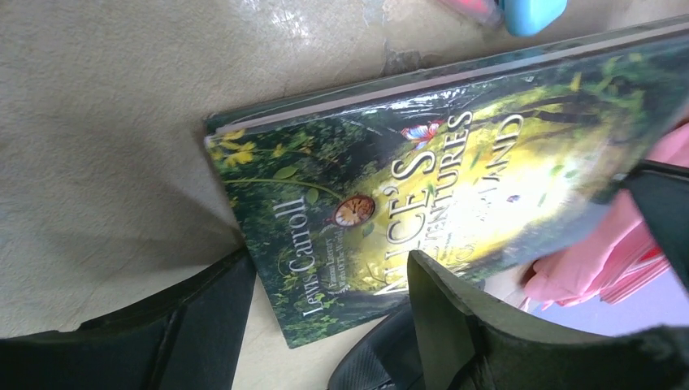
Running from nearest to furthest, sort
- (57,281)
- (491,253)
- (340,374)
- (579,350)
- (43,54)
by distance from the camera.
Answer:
(579,350)
(43,54)
(57,281)
(491,253)
(340,374)

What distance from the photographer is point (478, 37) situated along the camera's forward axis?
14.0 cm

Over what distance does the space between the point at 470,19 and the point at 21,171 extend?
0.486 feet

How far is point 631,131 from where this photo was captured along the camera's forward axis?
0.540 ft

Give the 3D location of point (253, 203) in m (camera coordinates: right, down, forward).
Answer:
(-0.031, 0.002, 0.115)

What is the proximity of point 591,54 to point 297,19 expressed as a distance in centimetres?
10.6

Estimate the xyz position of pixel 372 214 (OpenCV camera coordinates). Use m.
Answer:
(0.009, 0.007, 0.139)

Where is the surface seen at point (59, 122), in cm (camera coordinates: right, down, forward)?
(-7.0, -1.8, 8.3)

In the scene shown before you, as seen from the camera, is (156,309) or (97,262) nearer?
(156,309)

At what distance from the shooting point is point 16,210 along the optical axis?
0.298 ft

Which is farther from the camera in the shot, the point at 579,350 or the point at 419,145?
the point at 419,145

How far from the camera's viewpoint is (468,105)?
119 mm

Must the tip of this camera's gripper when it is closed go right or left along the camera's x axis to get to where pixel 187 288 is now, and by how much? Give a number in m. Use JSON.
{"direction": "left", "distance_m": 0.037}

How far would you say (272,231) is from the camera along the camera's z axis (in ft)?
0.416

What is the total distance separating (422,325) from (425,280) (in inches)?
0.66

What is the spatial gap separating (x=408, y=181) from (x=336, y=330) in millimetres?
105

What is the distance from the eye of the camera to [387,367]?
1.157 ft

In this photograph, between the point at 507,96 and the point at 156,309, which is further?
the point at 507,96

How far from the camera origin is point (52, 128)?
8.3 cm

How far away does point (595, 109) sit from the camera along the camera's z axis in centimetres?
14.4

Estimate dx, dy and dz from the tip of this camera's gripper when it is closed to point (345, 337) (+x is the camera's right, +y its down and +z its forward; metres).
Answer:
(0.005, 0.085, 0.124)

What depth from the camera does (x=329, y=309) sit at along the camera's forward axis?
0.177m

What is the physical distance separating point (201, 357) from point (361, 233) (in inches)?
2.91

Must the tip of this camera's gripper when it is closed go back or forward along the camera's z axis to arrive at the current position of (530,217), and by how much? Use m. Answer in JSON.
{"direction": "forward", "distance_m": 0.039}

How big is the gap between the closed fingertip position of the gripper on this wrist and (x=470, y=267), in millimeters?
96

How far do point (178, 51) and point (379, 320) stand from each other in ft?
0.833

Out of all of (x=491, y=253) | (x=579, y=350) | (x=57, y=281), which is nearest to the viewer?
(x=579, y=350)
